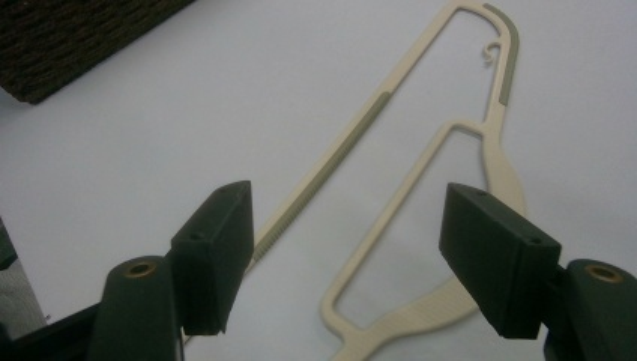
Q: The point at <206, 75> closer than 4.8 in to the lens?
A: No
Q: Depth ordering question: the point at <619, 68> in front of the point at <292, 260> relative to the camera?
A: No
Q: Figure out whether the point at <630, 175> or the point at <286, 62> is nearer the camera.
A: The point at <630, 175>
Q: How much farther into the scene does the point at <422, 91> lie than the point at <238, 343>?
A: Approx. 2.9 in
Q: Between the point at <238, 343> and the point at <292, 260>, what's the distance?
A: Approx. 2.0 in
